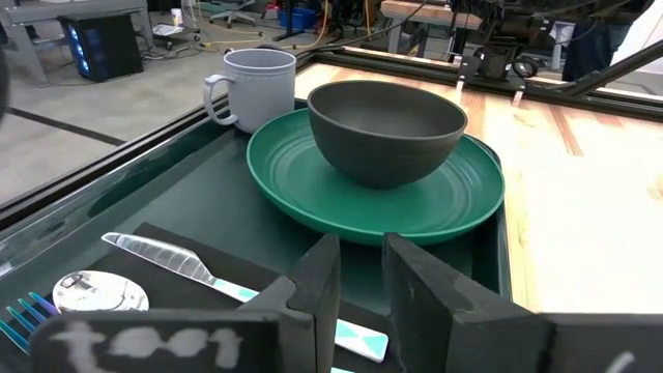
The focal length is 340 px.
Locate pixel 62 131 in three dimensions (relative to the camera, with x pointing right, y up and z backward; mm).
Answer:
(-1771, 382, -2166)

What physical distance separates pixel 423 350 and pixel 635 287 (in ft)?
1.00

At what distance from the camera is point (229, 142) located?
16.54 inches

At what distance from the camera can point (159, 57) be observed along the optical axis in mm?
3531

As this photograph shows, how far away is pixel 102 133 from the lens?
2.17 metres

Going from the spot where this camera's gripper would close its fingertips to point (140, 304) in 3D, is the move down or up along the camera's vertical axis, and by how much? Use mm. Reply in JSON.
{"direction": "down", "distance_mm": 55}

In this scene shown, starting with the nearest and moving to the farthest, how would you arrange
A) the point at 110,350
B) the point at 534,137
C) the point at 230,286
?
the point at 110,350 → the point at 230,286 → the point at 534,137

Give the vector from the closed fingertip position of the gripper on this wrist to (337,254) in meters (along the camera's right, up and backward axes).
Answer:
(-0.009, 0.002, 0.021)

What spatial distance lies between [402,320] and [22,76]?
4.05 m

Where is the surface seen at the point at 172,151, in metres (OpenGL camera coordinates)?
(-0.180, 0.042, -0.372)

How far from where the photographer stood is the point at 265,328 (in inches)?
1.39

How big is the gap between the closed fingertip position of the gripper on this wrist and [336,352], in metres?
0.13

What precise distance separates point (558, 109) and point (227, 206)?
61.5 cm

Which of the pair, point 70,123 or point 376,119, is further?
point 70,123

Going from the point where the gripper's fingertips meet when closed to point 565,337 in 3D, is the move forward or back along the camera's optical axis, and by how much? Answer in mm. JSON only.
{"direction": "back", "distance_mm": 73}

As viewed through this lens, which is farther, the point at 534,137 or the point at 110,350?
the point at 534,137

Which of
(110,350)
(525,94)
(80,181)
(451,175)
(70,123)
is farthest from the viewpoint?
(70,123)

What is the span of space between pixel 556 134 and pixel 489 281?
0.38m

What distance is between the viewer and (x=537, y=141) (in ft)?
1.61

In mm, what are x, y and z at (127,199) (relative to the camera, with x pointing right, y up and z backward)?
(-195, -9, -316)

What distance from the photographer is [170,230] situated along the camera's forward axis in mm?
286

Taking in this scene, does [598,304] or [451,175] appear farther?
[451,175]

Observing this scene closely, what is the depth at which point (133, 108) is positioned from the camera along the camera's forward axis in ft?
8.27

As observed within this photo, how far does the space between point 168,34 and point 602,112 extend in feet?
14.25

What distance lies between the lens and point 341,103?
376 mm

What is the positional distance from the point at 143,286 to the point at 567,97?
74.6 cm

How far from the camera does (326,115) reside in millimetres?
360
